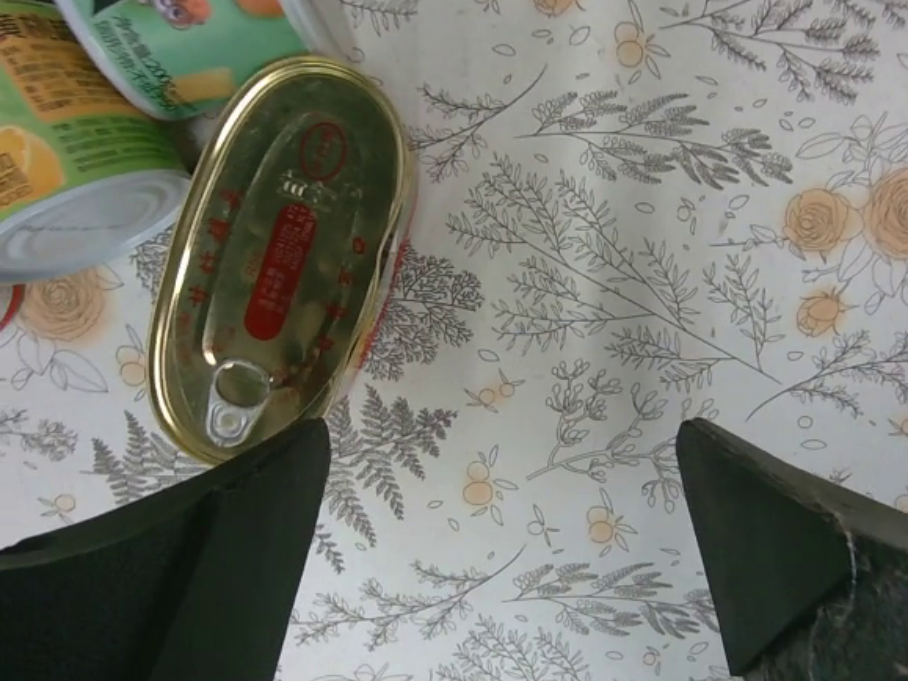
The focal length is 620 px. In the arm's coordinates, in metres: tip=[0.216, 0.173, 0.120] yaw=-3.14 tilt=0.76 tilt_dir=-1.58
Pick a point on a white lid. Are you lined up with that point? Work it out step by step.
White lid: at (91, 223)
Where the gripper would land if lowered straight down: (504, 369)
Offset right in the picture ~ -0.139 m
Offset up in the picture ~ 0.057 m
Picture right, in the arm's axes = (cos(yaw), sin(yaw)) = (cos(-3.14), sin(-3.14)) = (-1.000, -0.002)
Picture up, in the arm's axes = (-sin(yaw), cos(yaw)) = (0.002, -1.000)
Move = offset right * picture right + offset up * picture up = -0.139 * (-1.000, -0.002) + 0.057 * (0.002, -1.000) = (0.139, -0.057) m
Goal = tip + move = (0.216, 0.173) + (0.139, -0.057) = (0.355, 0.116) m
Distance to move = sqrt(0.139**2 + (-0.057)**2) = 0.150 m
Lined up (within 0.02 m)? 0.150 >= 0.02, so no
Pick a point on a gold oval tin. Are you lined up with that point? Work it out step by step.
Gold oval tin: at (301, 200)
Where the gripper would land if lowered straight down: (504, 369)
Offset right in the picture ~ -0.070 m
Offset up in the picture ~ 0.065 m
Picture right, in the arm's axes = (cos(yaw), sin(yaw)) = (cos(-3.14), sin(-3.14)) = (-1.000, -0.002)
Picture up, in the arm's axes = (-sin(yaw), cos(yaw)) = (0.002, -1.000)
Move = offset right * picture right + offset up * picture up = -0.070 * (-1.000, -0.002) + 0.065 * (0.002, -1.000) = (0.070, -0.065) m
Goal = tip + move = (0.216, 0.173) + (0.070, -0.065) = (0.286, 0.108) m
Distance to move = sqrt(0.070**2 + (-0.065)**2) = 0.096 m
Lined up (within 0.02 m)? 0.096 >= 0.02, so no
